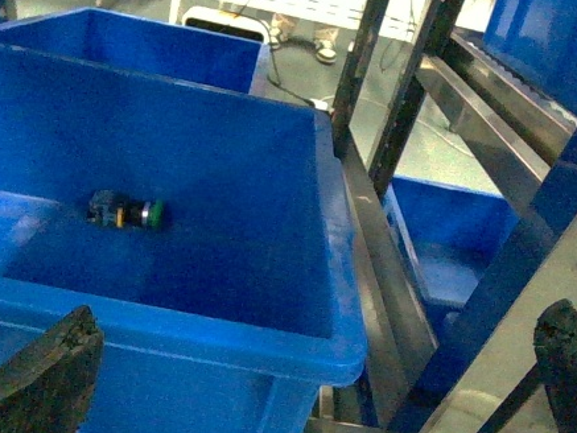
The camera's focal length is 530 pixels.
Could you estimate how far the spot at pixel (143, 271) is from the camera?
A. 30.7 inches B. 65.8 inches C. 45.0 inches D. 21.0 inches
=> D. 21.0 inches
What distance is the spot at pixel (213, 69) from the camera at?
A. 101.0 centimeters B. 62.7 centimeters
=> A. 101.0 centimeters
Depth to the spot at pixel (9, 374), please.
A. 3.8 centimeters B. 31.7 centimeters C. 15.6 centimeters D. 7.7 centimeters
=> D. 7.7 centimeters
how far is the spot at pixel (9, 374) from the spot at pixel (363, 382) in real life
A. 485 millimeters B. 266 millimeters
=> A. 485 millimeters
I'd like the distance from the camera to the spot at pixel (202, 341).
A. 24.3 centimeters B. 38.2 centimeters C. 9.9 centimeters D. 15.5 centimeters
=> A. 24.3 centimeters
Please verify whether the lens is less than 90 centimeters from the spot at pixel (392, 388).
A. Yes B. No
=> A. Yes
